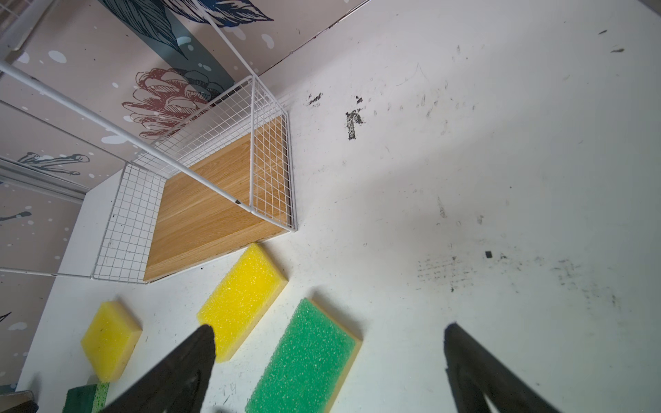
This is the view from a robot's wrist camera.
> Give the straight-line distance between the light green sponge at [307, 357] and the tool tip. Reply in plain English.
The gap between the jaw tips and the light green sponge at [307, 357] is about 15.2 centimetres.
